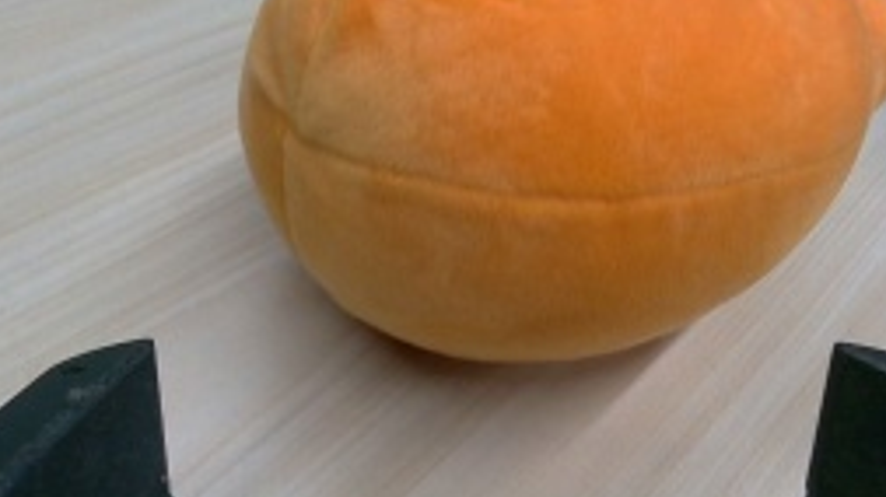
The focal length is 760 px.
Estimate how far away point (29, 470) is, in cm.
6.6
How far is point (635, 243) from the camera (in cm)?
12.9
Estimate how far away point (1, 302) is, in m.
0.193
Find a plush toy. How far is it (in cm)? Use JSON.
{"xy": [555, 131], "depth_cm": 11.9}
